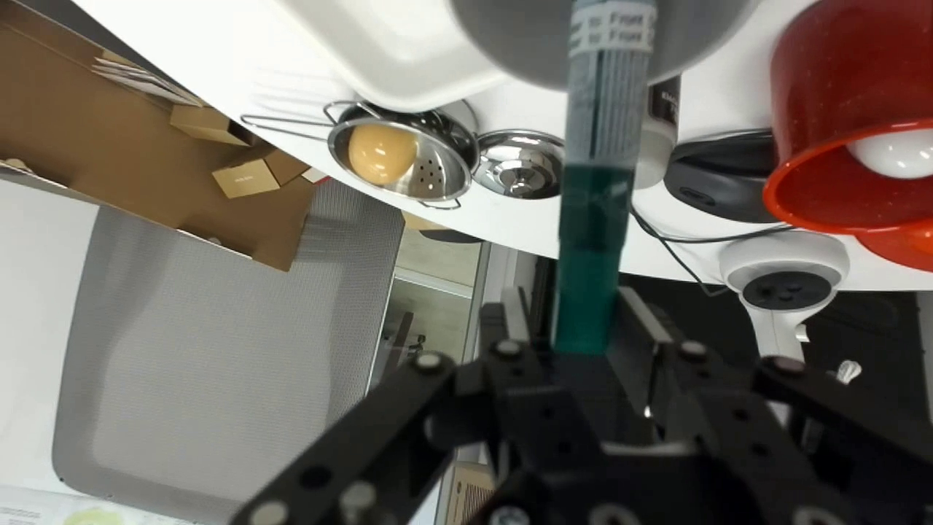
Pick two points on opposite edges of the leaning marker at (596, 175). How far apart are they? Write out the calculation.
Actual span ≈ 1.8 cm
Edges: (563, 172), (633, 179)
Span in the image = sqrt((633 - 563)^2 + (179 - 172)^2) = 70 px
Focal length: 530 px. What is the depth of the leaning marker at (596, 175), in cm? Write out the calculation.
Depth = focal length * actual span / span in the image = 530 * 1.8 / 70 = 13.6 cm
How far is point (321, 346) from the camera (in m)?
0.78
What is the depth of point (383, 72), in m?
0.33
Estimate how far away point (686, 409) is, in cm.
11.2
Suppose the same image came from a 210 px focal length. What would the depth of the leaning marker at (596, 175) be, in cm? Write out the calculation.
Depth = focal length * actual span / span in the image = 210 * 1.8 / 70 = 5.4 cm
